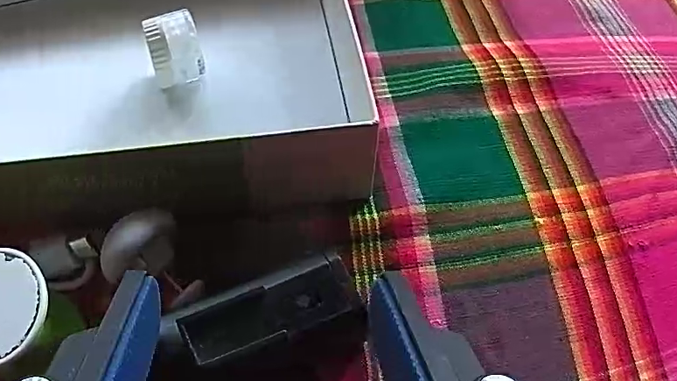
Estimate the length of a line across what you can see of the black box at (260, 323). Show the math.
True size ≈ 1.7 cm
Endpoints: (244, 282), (270, 347)
Apparent size = √((270 - 244)² + (347 - 282)²) = 70 px
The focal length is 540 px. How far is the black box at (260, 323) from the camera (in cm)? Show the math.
Depth = focal length × true size / apparent size = 540 × 1.7 / 70 = 13.1 cm
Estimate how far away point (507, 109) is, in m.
0.184
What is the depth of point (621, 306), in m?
0.131
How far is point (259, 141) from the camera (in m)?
0.143
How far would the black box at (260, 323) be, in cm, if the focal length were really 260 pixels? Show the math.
Depth = focal length × true size / apparent size = 260 × 1.7 / 70 = 6.3 cm
